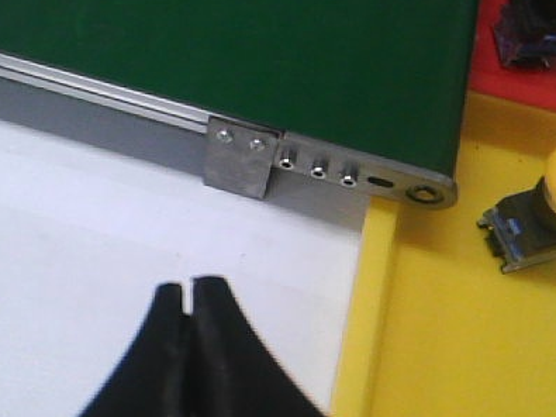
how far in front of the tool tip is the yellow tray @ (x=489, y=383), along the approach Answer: 0.169m ahead.
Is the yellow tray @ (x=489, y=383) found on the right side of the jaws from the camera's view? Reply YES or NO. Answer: YES.
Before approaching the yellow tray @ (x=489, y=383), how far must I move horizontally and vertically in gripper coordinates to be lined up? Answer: It's 0.137m to the right and 0.147m down in the gripper's frame.
